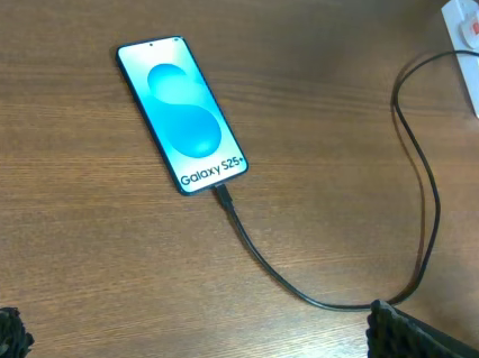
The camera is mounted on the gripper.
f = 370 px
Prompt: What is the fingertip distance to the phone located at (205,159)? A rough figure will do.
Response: About 25 cm from the phone located at (205,159).

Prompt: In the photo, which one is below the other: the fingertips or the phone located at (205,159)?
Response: In the photo, the fingertips are below the phone located at (205,159).

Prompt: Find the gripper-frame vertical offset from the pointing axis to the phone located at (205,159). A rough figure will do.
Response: The gripper should go 4 cm down.

